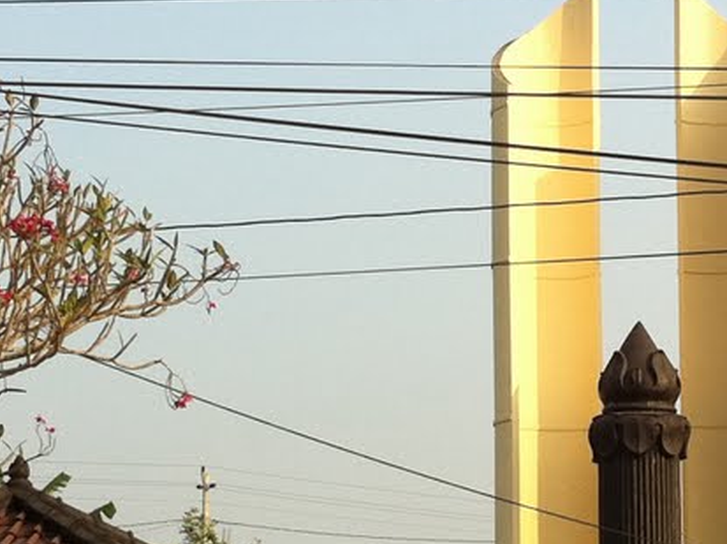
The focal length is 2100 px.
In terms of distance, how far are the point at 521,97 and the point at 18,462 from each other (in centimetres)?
945

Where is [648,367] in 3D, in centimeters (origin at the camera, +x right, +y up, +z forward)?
(321, -107, 2348)

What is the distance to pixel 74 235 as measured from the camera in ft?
46.7

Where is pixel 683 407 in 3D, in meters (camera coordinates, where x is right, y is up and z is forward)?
(3.81, -1.62, 24.78)

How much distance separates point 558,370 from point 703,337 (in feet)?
5.82

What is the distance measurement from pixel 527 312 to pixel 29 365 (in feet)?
36.0

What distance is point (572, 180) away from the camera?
25185 mm

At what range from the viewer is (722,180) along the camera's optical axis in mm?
23825

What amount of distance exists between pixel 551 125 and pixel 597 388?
325cm

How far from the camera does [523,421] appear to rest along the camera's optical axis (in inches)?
954

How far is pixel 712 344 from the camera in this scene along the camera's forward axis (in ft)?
81.2

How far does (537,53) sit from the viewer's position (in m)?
25.1

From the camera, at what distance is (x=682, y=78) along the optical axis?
2484cm

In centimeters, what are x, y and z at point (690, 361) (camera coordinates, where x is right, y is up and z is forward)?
(390, -107, 2476)

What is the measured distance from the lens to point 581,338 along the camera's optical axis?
2492cm

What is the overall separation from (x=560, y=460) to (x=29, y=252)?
458 inches

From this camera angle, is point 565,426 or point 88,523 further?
point 565,426

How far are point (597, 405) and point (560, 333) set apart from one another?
97 centimetres

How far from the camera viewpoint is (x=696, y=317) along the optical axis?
24.8 metres
